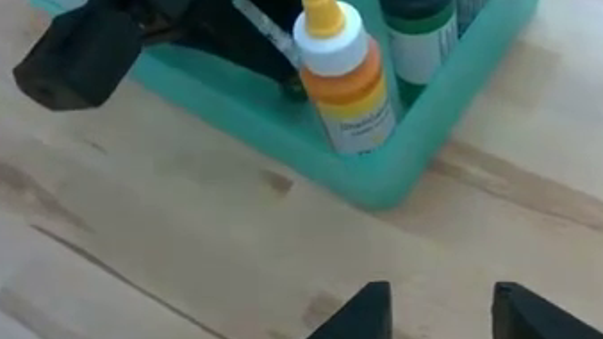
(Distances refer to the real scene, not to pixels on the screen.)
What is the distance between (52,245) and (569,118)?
0.929 ft

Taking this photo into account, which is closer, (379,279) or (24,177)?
(379,279)

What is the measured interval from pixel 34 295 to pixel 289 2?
199mm

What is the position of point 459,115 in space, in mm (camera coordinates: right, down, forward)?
(82, -28, 294)

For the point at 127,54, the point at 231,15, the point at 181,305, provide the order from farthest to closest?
the point at 181,305
the point at 231,15
the point at 127,54

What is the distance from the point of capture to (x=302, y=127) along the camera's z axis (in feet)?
1.070

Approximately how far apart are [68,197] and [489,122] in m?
0.236

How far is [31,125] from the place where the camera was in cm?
38.4

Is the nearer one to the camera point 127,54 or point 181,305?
point 127,54

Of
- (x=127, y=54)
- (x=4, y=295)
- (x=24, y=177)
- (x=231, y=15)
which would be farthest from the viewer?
(x=24, y=177)

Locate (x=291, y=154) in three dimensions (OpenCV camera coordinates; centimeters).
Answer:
(-0.4, -0.7, 29.0)

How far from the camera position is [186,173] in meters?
0.334

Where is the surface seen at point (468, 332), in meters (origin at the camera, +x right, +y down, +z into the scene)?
(0.074, 0.073, 0.247)

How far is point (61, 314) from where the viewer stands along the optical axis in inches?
12.27

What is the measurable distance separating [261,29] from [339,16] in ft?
0.235

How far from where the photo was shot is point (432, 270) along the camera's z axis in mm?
266

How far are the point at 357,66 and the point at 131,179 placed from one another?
0.556 feet

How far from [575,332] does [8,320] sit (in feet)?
1.019

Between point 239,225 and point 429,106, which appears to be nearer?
point 429,106

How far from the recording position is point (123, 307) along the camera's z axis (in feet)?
0.997

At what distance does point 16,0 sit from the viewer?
1.471 ft

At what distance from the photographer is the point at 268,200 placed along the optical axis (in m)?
0.311

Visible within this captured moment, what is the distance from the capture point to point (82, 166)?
357 millimetres
